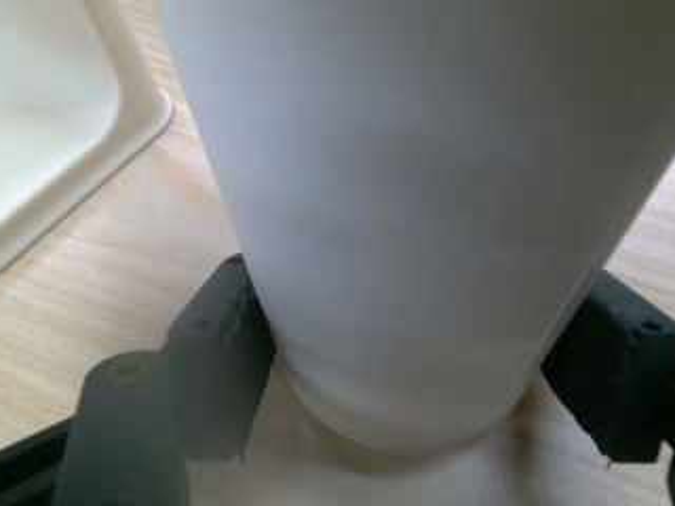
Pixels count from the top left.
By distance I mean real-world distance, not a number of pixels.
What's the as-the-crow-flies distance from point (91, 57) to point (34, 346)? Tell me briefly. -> About 78 mm.
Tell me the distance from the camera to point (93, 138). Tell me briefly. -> About 132 mm.
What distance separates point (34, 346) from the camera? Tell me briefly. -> 110 mm from the camera.
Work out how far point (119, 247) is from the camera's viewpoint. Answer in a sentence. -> I'd say 125 mm.
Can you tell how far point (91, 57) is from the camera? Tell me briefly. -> Around 128 mm.
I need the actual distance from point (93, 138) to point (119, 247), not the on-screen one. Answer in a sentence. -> It comes to 34 mm.
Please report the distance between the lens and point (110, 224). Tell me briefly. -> 129 mm from the camera.
